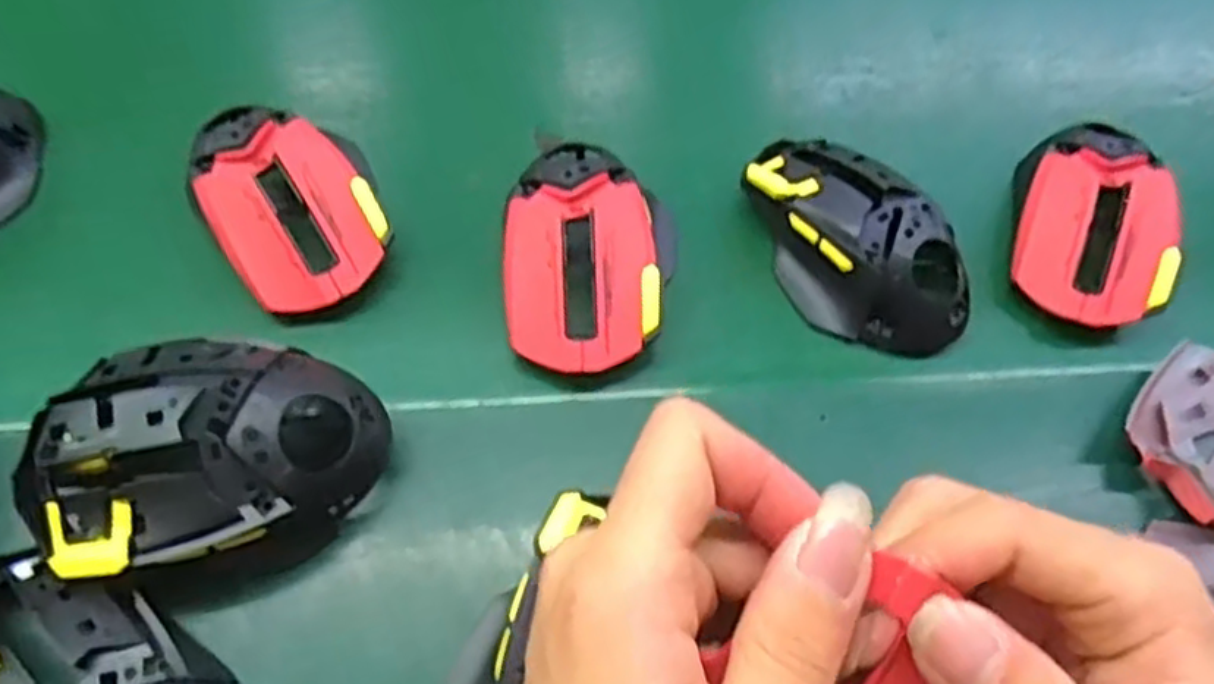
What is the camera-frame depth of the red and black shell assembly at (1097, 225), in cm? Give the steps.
Edges: (1097, 122), (1097, 329)
Physical size parallel to the image plane ≈ 9.4 cm
Size in pixels = 329 - 122 = 207 px
Focal length ≈ 950 px
Depth = focal length · physical size / size in pixels = 950 · 9.4 / 207 = 43.1 cm
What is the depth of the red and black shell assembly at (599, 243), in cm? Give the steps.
Edges: (580, 141), (580, 376)
Physical size parallel to the image plane ≈ 10.1 cm
Size in pixels = 376 - 141 = 235 px
Depth = focal length · physical size / size in pixels = 950 · 10.1 / 235 = 40.8 cm
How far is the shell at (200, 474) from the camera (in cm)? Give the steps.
Edges: (13, 505), (383, 404)
Physical size parallel to the image plane ≈ 13.7 cm
Size in pixels = √((383 - 13)² + (505 - 404)²) = 384 px
Depth = focal length · physical size / size in pixels = 950 · 13.7 / 384 = 33.9 cm
